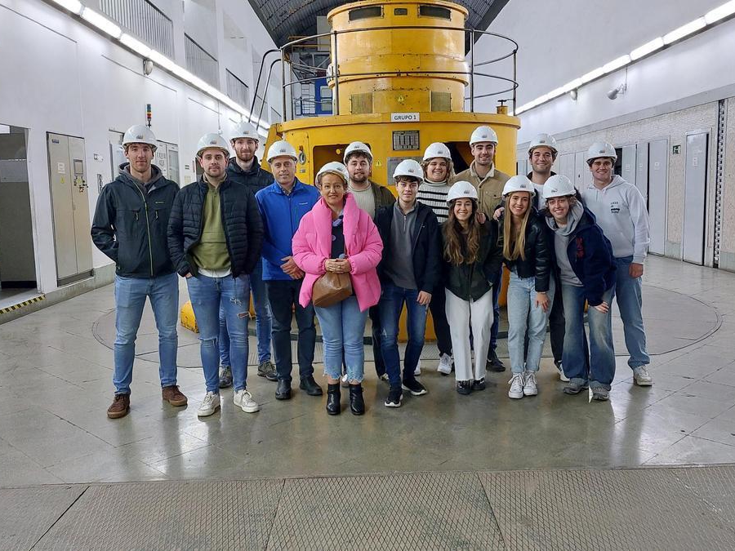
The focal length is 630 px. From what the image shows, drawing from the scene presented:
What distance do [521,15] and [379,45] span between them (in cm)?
1522

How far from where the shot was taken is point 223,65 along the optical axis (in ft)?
61.9

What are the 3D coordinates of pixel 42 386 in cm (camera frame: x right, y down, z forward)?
(-261, 89, 509)

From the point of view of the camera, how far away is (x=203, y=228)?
423 cm

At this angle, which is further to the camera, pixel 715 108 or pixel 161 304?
pixel 715 108

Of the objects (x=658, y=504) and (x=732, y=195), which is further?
(x=732, y=195)

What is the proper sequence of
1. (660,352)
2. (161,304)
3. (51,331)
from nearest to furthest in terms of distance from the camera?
1. (161,304)
2. (660,352)
3. (51,331)

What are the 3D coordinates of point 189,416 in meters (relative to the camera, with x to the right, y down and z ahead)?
(-1.22, 0.97, 4.33)

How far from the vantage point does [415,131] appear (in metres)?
6.01

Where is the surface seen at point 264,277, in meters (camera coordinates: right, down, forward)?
(-0.74, 0.02, 4.52)

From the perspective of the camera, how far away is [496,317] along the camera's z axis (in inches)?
201

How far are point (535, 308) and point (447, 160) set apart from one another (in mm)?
1292

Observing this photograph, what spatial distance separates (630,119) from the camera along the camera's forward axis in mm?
13084

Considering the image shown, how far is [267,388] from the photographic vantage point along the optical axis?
4880 mm

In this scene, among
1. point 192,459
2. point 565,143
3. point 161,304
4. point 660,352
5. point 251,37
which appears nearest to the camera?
point 192,459

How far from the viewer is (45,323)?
7.53m

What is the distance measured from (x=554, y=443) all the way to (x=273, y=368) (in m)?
2.39

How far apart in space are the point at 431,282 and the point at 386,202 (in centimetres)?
70

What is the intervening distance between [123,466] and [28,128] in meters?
6.45

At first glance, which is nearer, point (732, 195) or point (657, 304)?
point (657, 304)

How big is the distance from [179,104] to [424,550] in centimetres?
1417

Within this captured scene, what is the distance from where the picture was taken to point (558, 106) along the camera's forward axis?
17990 millimetres

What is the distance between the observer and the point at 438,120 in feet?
19.7
